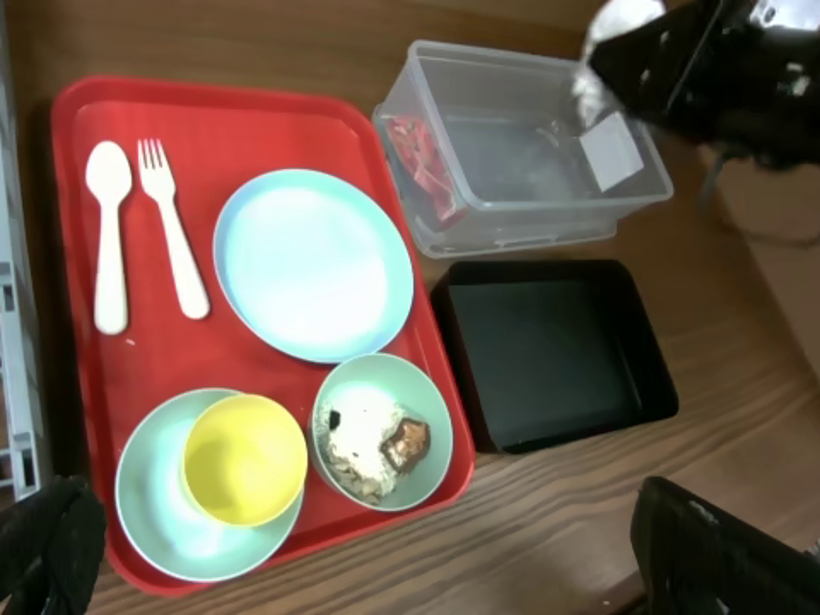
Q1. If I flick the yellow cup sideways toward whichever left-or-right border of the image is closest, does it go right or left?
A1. Left

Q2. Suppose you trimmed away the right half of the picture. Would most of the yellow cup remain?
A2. Yes

